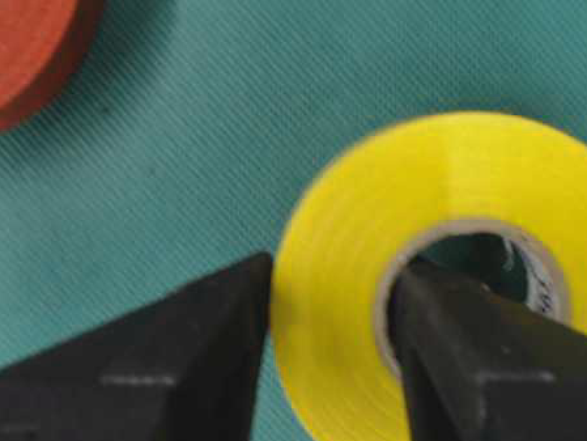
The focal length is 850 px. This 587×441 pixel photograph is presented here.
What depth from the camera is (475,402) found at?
0.089 m

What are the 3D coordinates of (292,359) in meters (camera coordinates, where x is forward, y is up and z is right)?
(0.143, -0.023, 0.000)

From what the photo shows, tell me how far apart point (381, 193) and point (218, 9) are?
2.49 inches

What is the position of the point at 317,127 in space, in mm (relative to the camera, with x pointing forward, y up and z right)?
(178, 19, 5)

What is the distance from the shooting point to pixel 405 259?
0.139 metres

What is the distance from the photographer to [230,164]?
17.8cm

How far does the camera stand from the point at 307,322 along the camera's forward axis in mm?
142

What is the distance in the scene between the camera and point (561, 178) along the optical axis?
136 mm

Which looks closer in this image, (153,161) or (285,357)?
(285,357)

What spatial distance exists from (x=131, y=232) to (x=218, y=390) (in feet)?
0.218

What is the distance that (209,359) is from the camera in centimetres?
11.2

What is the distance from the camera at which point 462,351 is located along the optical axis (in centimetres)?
9.9

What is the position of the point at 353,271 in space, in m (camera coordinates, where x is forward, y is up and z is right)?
(0.140, -0.008, 0.010)

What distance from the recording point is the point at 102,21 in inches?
7.03

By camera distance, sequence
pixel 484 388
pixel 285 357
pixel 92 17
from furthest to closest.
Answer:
pixel 92 17 → pixel 285 357 → pixel 484 388

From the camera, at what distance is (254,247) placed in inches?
7.04

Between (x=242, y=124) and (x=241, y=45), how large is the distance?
0.65 inches

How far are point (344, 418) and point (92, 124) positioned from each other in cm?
8.1

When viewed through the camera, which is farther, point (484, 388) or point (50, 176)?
point (50, 176)

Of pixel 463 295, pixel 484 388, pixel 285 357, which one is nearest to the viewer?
pixel 484 388

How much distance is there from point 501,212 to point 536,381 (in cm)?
5.3

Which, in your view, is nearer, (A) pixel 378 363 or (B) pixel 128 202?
(A) pixel 378 363
